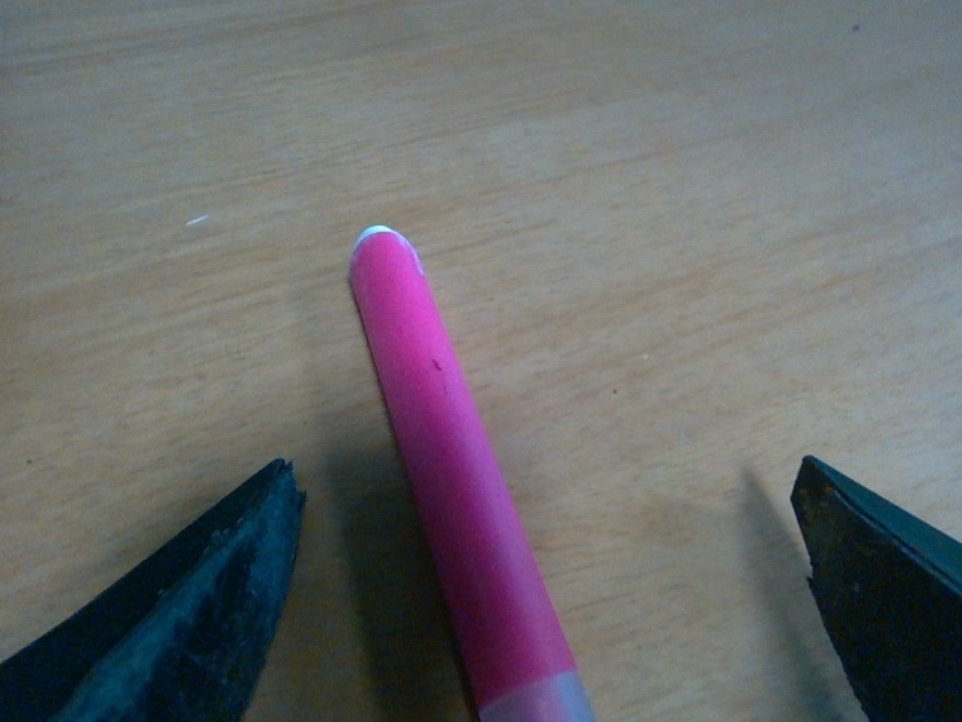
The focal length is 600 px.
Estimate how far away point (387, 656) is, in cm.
9.5
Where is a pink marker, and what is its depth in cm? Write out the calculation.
Pixel: (454, 482)
Edge pixels: (416, 497), (500, 467)
Size in the image = √((500 − 416)² + (497 − 467)²) = 89 px
Physical size ≈ 1.5 cm
Depth = focal length × physical size / size in the image = 600 × 1.5 / 89 = 10.1 cm
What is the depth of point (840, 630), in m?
0.087
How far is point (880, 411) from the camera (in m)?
0.126
